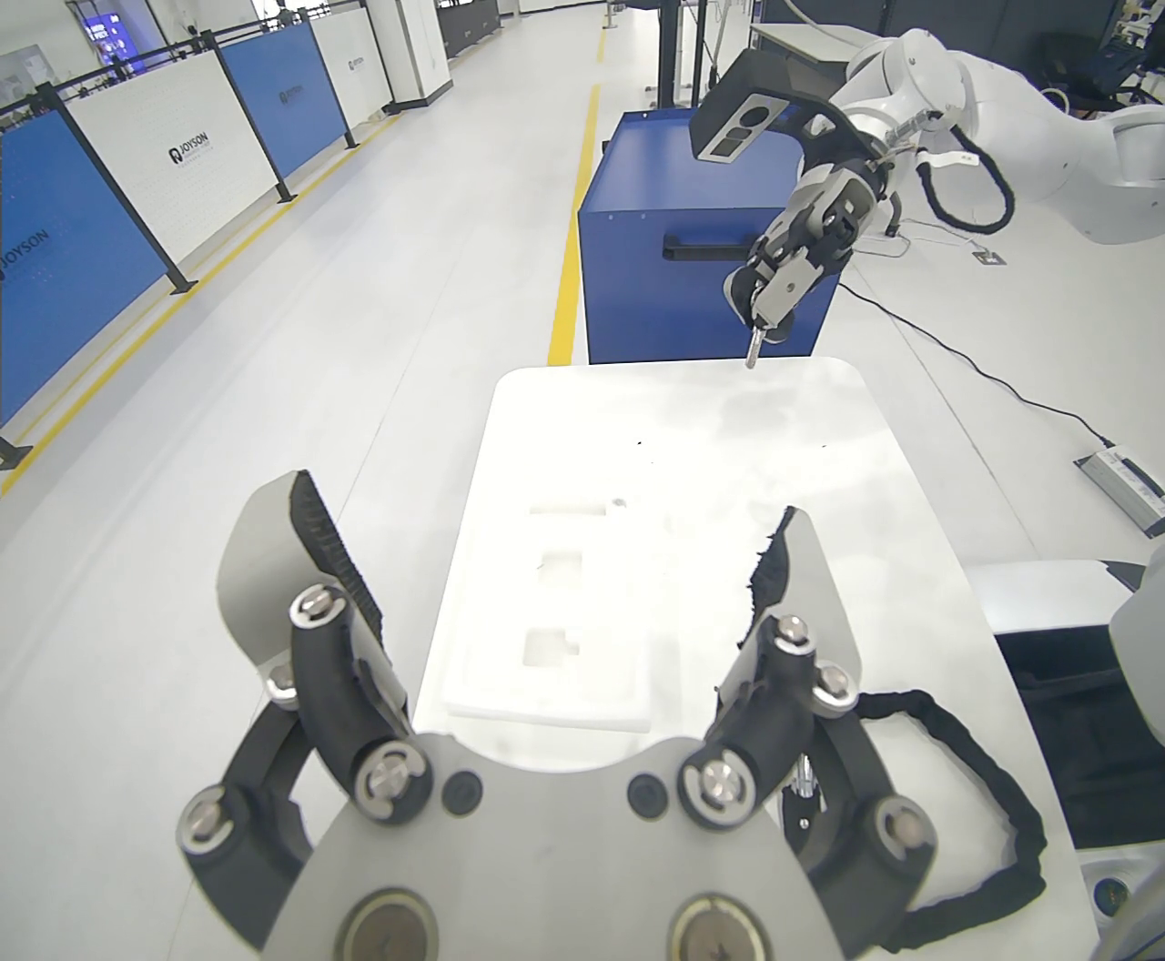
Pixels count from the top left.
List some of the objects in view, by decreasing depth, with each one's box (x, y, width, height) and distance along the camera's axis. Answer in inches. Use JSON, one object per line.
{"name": "white partition panel", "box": [310, 8, 82, 120], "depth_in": 159.7}
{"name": "blue partition panel", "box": [222, 25, 123, 152], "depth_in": 131.9}
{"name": "white partition panel", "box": [68, 53, 207, 207], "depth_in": 100.1}
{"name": "blue metal cabinet", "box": [578, 108, 258, 255], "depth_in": 25.7}

